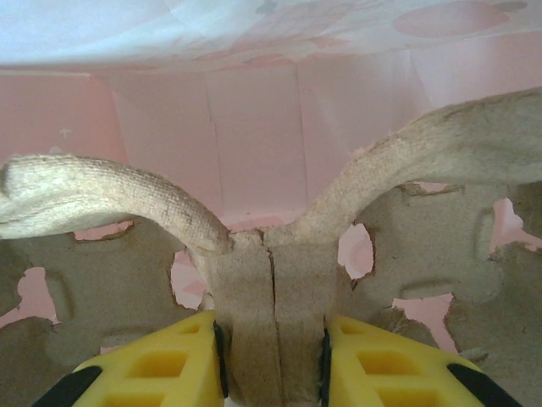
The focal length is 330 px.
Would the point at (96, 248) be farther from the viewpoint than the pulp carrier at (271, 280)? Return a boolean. true
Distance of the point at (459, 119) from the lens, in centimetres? 6.3
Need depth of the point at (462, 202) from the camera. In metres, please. 0.090
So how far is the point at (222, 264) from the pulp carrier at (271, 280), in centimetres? 1.1
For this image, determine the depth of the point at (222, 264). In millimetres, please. 72
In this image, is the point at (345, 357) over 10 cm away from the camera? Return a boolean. false
